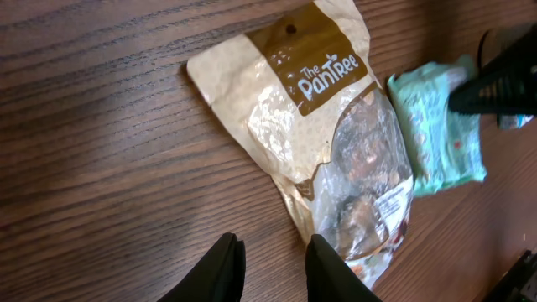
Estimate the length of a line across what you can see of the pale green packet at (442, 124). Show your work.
Real size ≈ 12.1 cm
Edges: (428, 64), (457, 185)
Size in the image = √((457 − 428)² + (185 − 64)²) = 124 px
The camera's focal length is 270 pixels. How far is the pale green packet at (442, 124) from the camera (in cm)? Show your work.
Distance = focal length × real size ÷ size in the image = 270 × 12.1 ÷ 124 = 26.3 cm
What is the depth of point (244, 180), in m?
0.19
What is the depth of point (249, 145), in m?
0.17
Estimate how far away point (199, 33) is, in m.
0.16
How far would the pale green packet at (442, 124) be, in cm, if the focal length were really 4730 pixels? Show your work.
Distance = focal length × real size ÷ size in the image = 4730 × 12.1 ÷ 124 = 461.6 cm
